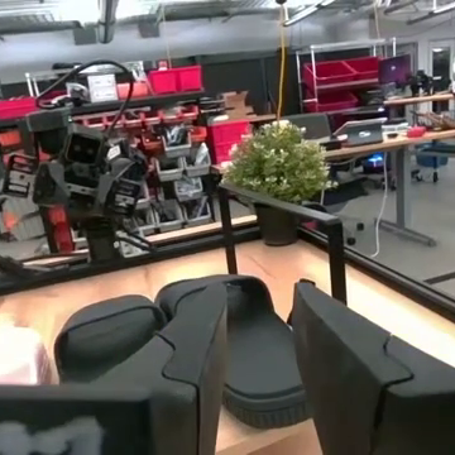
- Lateral shift needed to align the end effector with the black slide seen at (264, 396)? Measure in mm. Answer in a sentence.
- Laterally, the black slide seen at (264, 396) lies away from the gripper tips by 22 millimeters right.
- What's the planar correction from the current tool axis to the pink slide seen at (1, 355)? Measure in mm. Answer in a sentence.
- Relative to where the gripper currently aims, the pink slide seen at (1, 355) lies 199 millimeters left and 171 millimeters down.
- How far does the hand need to go straight ahead to be even with the black slide seen at (264, 396)? Measure in mm. Answer in a sentence.
- In the pointing direction, the distance still to close between the jaws and the black slide seen at (264, 396) is 129 millimeters.
- In the eye-in-hand camera, how far vertically is the black slide seen at (264, 396) from the gripper's approach line? Measure in mm. Answer in a sentence.
- The gripper's vertical error to the black slide seen at (264, 396), expressed in its own frame, is 152 millimeters down.
- Along the approach direction, how far must the gripper still advance to reach the pink slide seen at (1, 355)? Measure in mm. Answer in a sentence.
- Along the gripper's pointing direction, the pink slide seen at (1, 355) lies ahead of the fingertips by 197 millimeters.
